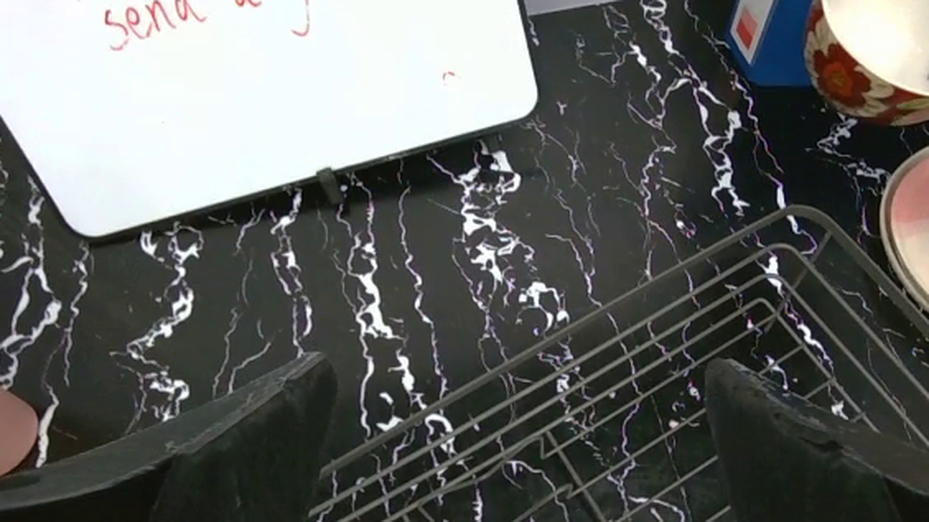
The separation between the fingertips and the red flowered bowl at pixel (895,0) measures 15.3 inches.
